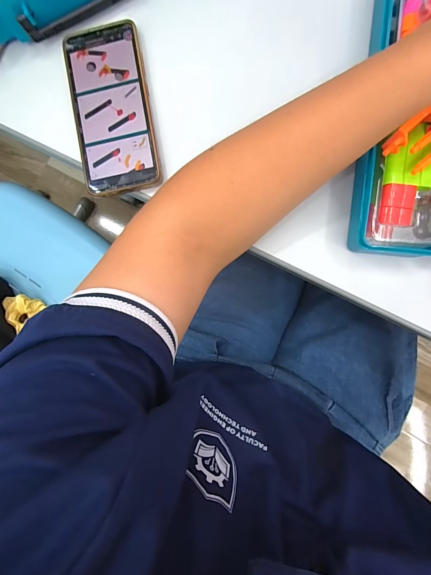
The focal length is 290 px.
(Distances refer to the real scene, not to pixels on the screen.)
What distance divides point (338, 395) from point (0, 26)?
1.765 ft

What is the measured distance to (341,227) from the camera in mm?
267

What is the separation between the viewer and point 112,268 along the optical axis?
0.618ft

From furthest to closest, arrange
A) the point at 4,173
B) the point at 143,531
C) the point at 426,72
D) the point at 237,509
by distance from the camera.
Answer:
the point at 4,173
the point at 237,509
the point at 426,72
the point at 143,531

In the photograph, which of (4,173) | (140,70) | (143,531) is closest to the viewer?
(143,531)

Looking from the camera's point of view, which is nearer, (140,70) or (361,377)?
(140,70)

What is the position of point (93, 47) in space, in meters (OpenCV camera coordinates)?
(-0.116, -0.229, 0.272)

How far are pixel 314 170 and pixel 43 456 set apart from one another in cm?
21.4

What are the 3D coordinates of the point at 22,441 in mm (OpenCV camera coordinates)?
(-77, 61, 113)

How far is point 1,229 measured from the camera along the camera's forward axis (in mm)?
574

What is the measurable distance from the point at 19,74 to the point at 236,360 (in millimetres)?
409

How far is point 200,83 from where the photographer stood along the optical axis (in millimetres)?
287

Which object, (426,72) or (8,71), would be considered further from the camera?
(8,71)

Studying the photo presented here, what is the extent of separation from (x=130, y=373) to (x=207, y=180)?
0.442 ft

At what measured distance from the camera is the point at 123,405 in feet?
0.450

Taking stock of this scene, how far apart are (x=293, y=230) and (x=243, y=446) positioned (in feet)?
0.637

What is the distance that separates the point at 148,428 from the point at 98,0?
14.51 inches

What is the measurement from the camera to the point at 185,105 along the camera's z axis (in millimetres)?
285

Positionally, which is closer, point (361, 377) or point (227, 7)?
point (227, 7)

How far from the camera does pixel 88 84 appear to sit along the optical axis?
0.898 feet

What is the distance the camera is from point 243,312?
0.407 meters

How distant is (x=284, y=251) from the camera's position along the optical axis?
0.900 ft

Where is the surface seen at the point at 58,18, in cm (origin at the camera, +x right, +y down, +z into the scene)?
(-14.8, -25.3, 26.8)
